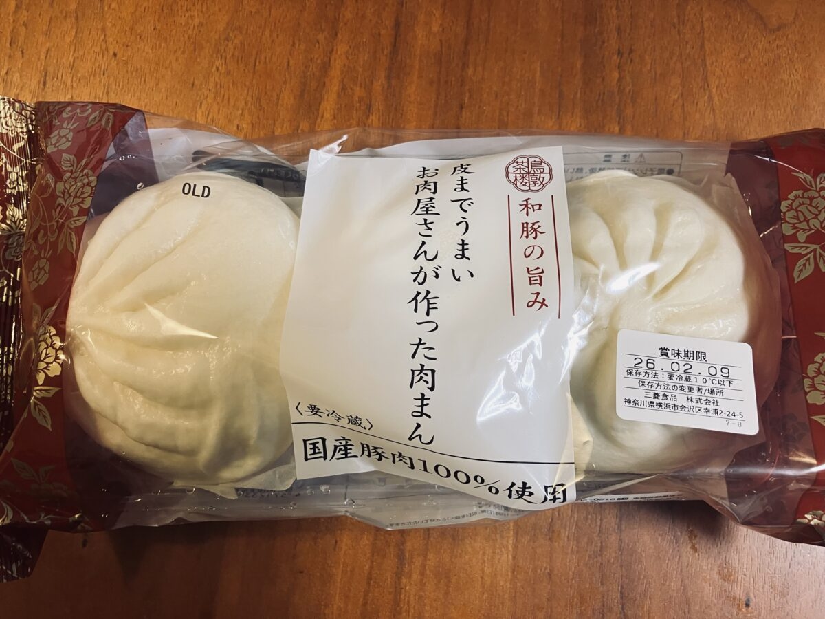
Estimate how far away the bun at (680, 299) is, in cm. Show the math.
Edge pixels: (674, 177), (674, 470)
True size ~ 9.7 cm
Size in the image = 470 - 177 = 293 px
Focal length ~ 670 px
Distance from the camera = focal length * true size / size in the image = 670 * 9.7 / 293 = 22.2 cm
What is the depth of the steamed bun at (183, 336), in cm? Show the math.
Edge pixels: (185, 172), (185, 485)
True size ~ 10.4 cm
Size in the image = 485 - 172 = 313 px
Distance from the camera = focal length * true size / size in the image = 670 * 10.4 / 313 = 22.3 cm
